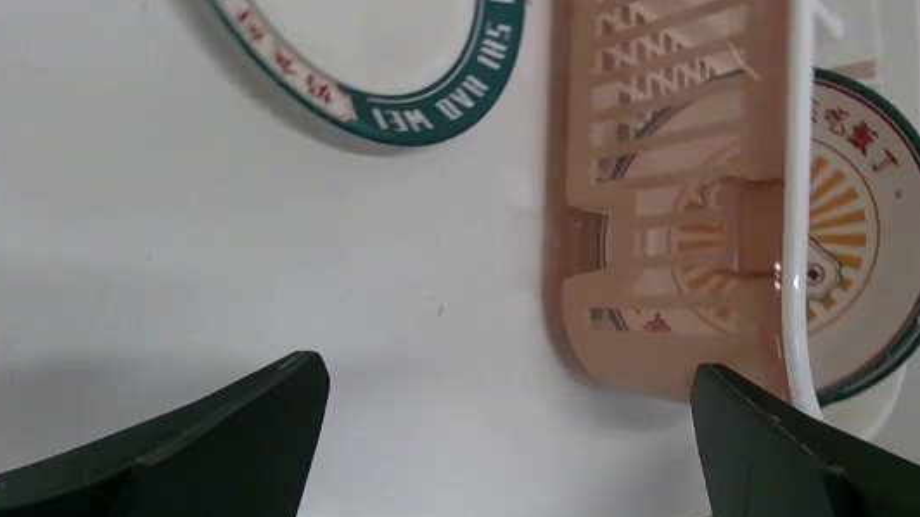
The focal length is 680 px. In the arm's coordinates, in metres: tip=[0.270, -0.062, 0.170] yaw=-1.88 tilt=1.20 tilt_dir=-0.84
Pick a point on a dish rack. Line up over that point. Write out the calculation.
Dish rack: at (699, 7)
Going straight down, the gripper lands at: (172, 349)
Gap right in the picture ~ 0.212 m
Gap up in the picture ~ 0.178 m
Picture right, in the arm's axes = (cos(yaw), sin(yaw)) = (cos(-1.88), sin(-1.88)) = (-0.304, -0.953)
Picture up, in the arm's axes = (-sin(yaw), cos(yaw)) = (0.953, -0.304)
Move = gap right * picture right + gap up * picture up = 0.212 * (-0.304, -0.953) + 0.178 * (0.953, -0.304) = (0.105, -0.256) m
New position = tip + move = (0.270, -0.062) + (0.105, -0.256) = (0.375, -0.318) m
Distance to move = sqrt(0.105**2 + (-0.256)**2) = 0.277 m
Already lined up (within 0.02 m)? 0.277 >= 0.02, so no
